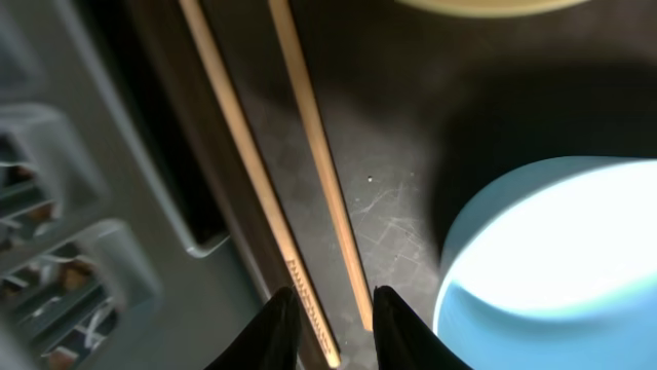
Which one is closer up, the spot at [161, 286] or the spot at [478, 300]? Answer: the spot at [161, 286]
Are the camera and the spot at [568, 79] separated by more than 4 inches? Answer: yep
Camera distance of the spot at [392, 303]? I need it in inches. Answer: ~3.1 inches
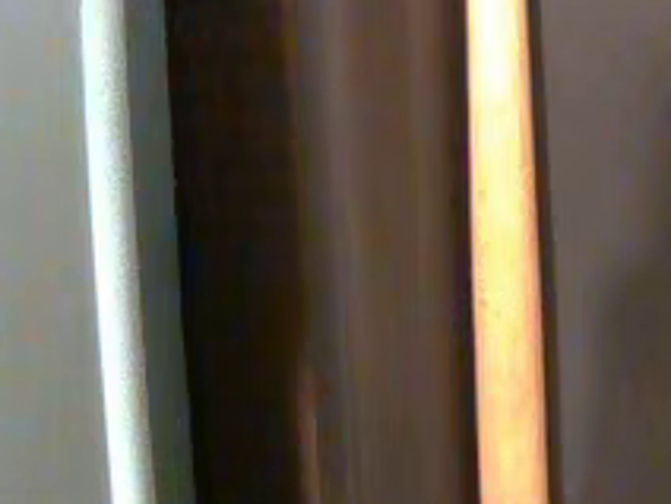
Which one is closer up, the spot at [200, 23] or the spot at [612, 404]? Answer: the spot at [612, 404]
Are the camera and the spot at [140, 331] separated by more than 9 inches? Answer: nope
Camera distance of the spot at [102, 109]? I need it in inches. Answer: ~4.0 inches
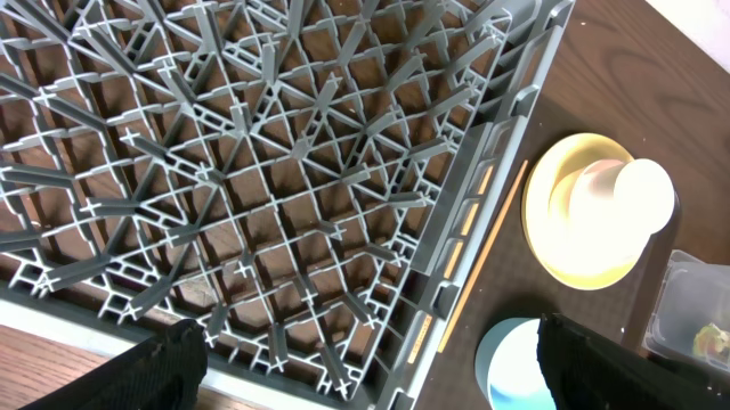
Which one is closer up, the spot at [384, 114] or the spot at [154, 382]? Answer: the spot at [154, 382]
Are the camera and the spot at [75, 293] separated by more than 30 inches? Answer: nope
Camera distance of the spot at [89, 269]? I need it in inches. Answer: ~11.8 inches
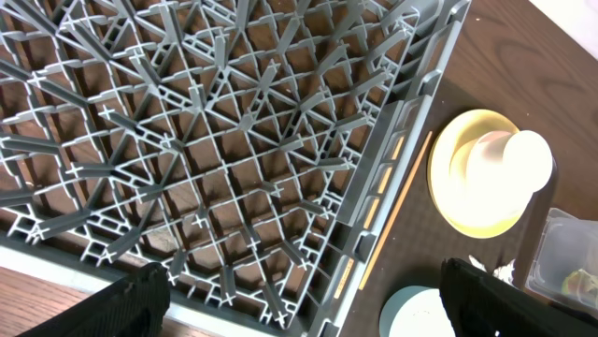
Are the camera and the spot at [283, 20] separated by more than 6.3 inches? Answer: yep
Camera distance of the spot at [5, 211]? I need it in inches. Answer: ~11.8 inches
